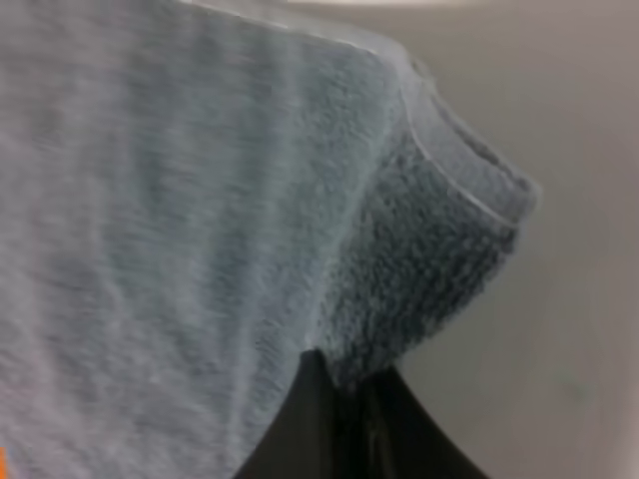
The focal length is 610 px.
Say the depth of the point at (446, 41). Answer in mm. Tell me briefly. Somewhere near 200 mm.
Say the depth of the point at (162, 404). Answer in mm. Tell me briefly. Somewhere near 112 mm.
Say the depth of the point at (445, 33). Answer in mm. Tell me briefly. Somewhere near 199 mm.
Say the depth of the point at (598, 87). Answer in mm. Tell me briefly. Somewhere near 192 mm.
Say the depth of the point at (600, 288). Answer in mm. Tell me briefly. Somewhere near 217 mm.
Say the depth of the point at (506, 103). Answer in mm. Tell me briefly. Somewhere near 201 mm.
